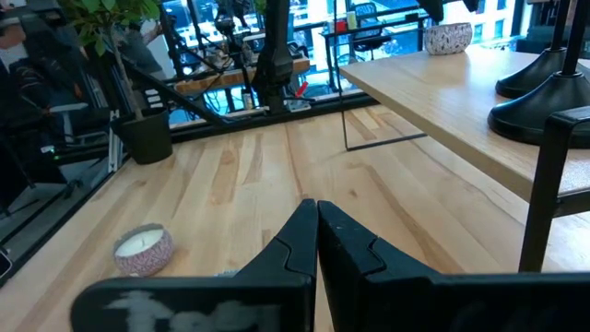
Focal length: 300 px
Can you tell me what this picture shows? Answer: A black gripper is over a light wooden tabletop with a candle in a patterned holder, a potted plant and a raised wooden shelf on black legs, with a busy workspace behind.
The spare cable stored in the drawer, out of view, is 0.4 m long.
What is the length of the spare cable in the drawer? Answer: 0.4 m
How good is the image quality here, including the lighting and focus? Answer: The wooden surface is brightly and evenly lit, but the image is a little soft and the background has dark areas.
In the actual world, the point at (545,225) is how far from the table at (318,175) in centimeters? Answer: 35.5 cm
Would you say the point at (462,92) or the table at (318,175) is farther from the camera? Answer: the table at (318,175)
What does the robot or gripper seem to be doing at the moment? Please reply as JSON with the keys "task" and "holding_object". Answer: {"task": "unclear, possibly approaching items on a wooden tabletop", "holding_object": false}
